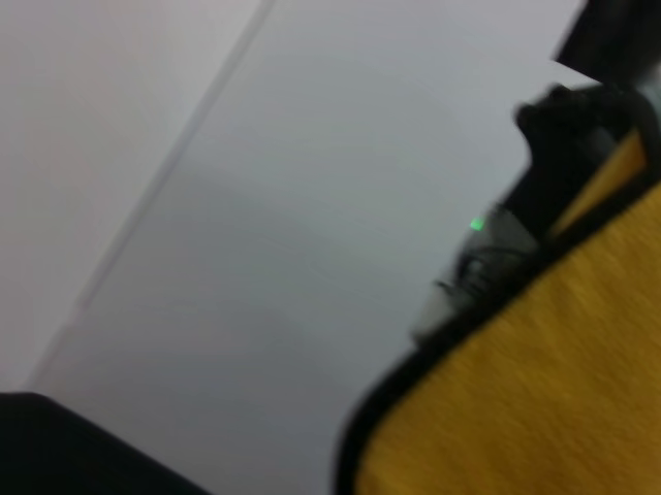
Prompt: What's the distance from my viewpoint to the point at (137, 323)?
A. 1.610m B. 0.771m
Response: B

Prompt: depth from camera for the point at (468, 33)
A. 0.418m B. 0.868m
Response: B

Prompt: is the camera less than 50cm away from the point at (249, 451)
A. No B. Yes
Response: A

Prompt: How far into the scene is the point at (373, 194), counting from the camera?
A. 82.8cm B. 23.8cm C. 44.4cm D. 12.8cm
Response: A

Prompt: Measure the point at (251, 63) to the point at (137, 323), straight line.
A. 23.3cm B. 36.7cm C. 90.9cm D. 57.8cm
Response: B

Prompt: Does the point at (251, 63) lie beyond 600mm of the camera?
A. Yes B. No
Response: A

